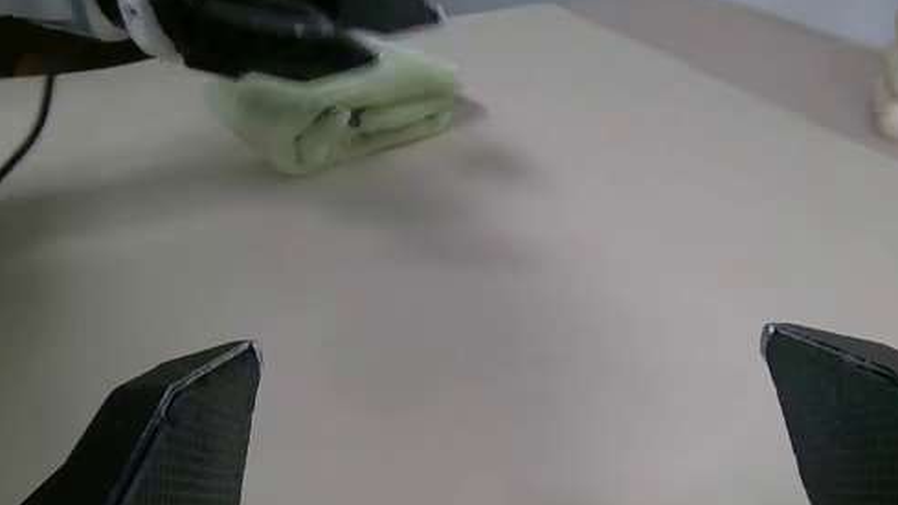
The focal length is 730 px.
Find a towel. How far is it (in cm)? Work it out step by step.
Position in the image: (309, 125)
Edges: (235, 133), (458, 79)
Span in the image = √((458 − 235)² + (133 − 79)²) = 229 px
Physical span ≈ 14.9 cm
Distance from the camera = focal length × physical span / span in the image = 730 × 14.9 / 229 = 47.5 cm
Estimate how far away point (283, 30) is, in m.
0.279
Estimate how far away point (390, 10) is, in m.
0.347
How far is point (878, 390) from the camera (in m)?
0.076
